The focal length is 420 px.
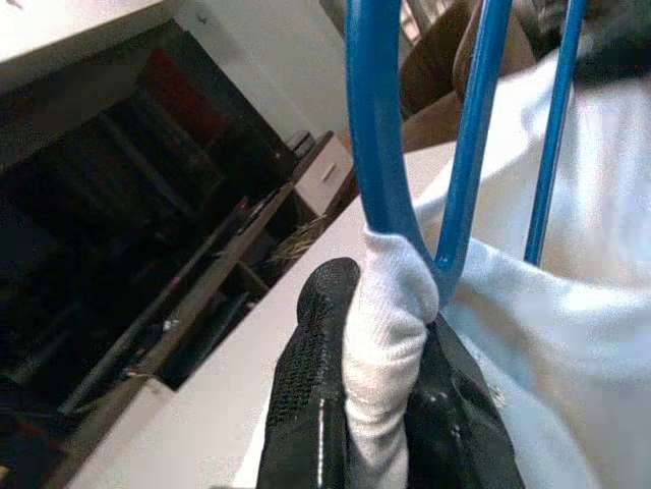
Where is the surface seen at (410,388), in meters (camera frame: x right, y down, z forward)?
(0.012, 0.021, 0.059)

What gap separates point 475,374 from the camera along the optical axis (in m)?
0.065

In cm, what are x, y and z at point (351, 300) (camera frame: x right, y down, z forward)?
(0.4, 0.9, 6.8)

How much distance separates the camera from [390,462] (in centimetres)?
5.7

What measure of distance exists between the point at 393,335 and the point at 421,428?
1.3 centimetres

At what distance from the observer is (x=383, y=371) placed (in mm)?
58

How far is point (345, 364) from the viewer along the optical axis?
0.061 metres

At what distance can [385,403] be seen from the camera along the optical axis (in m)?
0.057

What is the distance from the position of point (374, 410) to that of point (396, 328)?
0.038 ft

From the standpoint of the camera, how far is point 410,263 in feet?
0.201

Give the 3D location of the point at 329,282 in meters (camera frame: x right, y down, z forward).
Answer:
(0.000, 0.007, 0.077)

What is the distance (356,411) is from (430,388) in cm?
1.1

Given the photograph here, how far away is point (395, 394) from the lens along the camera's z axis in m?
0.058

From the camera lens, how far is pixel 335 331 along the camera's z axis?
0.214ft

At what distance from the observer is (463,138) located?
0.078m
